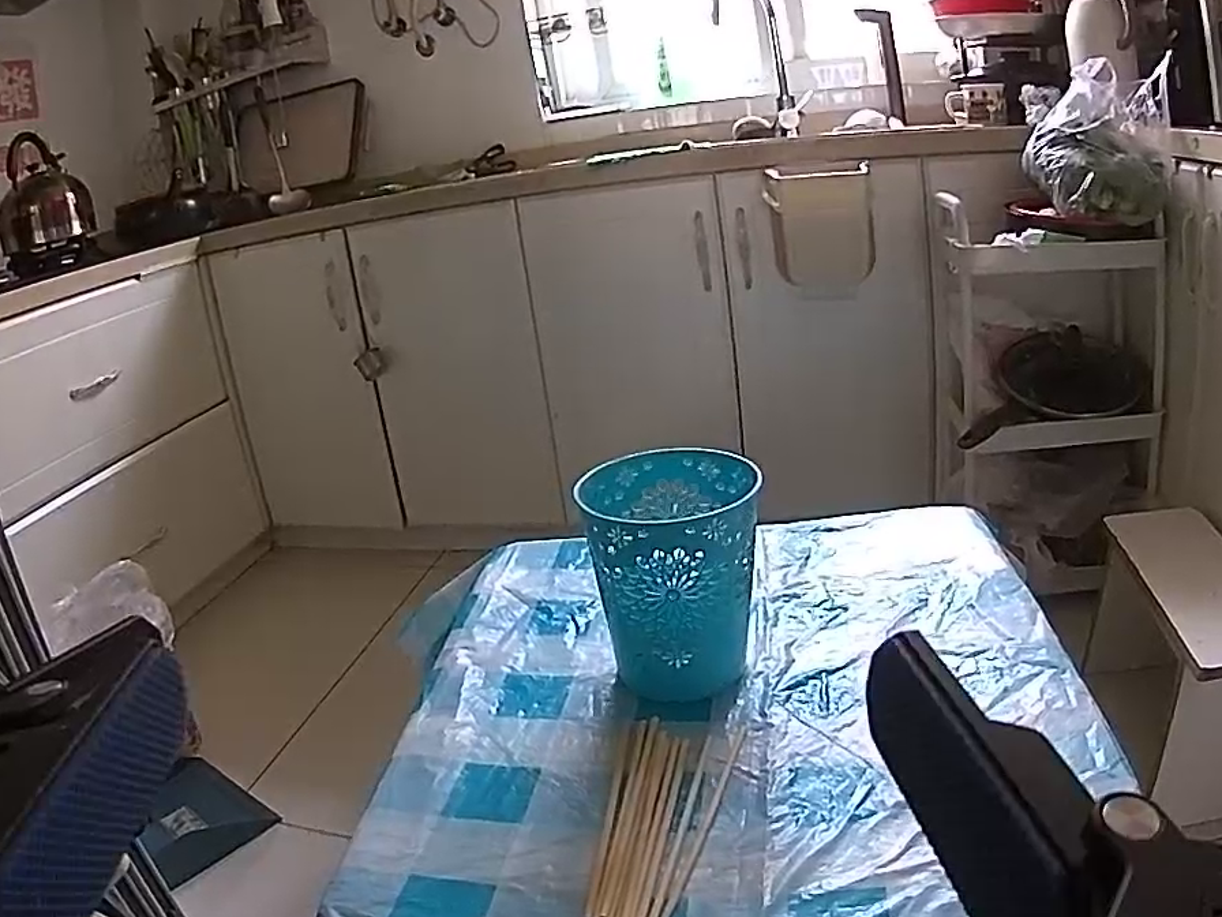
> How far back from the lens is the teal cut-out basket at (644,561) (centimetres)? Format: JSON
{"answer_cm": 56.5}
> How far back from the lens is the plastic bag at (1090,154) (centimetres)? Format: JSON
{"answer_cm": 98.8}
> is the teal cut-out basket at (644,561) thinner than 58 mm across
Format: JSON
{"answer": false}
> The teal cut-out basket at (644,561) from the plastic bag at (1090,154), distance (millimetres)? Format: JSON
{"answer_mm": 985}
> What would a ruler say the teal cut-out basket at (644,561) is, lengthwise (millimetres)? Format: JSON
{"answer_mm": 201}
